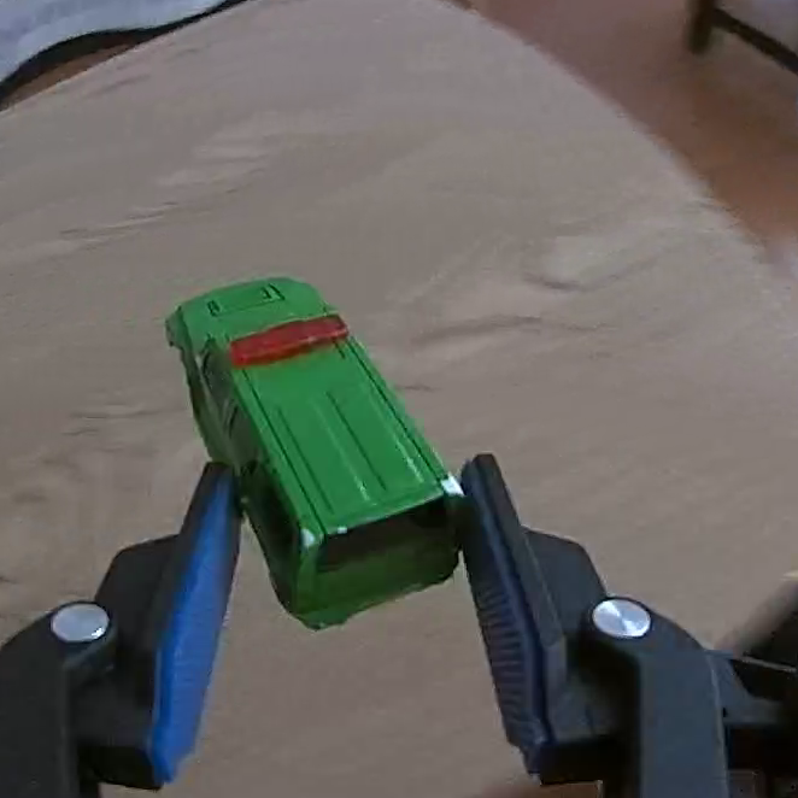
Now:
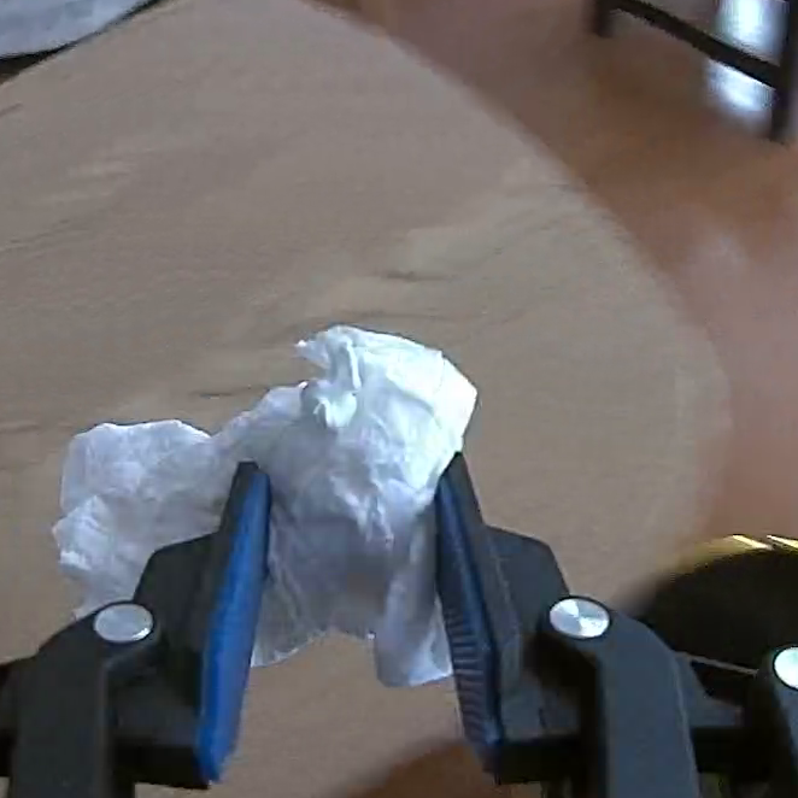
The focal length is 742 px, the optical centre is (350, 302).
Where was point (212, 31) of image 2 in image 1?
[338, 20]
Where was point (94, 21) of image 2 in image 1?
[198, 2]
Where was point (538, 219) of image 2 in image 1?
[683, 237]
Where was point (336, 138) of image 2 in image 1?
[476, 137]
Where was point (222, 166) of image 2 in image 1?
[356, 157]
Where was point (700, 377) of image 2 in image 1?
out of view
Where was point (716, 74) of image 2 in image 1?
out of view
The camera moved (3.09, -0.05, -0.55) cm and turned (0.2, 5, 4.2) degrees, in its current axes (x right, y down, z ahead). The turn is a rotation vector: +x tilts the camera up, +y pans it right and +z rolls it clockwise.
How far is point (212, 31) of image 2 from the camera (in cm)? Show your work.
Match in image 1: (338, 20)
Lens distortion: too large to triangulate
Depth by eye ≈ 47.3 cm
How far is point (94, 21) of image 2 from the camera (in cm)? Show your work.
Match in image 1: (198, 2)
Lens distortion: too large to triangulate
Depth by eye ≈ 92.0 cm
